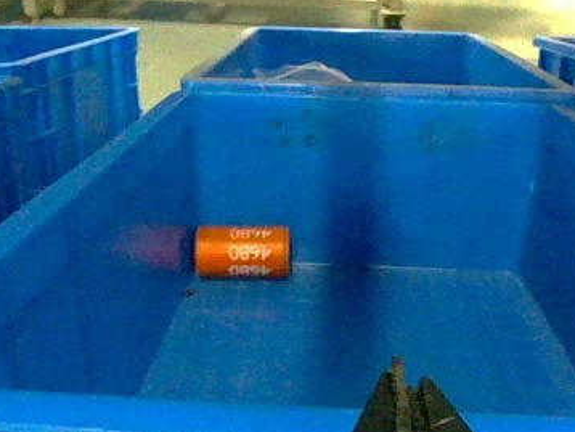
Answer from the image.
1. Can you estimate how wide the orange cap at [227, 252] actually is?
I'd put it at 4.3 centimeters.
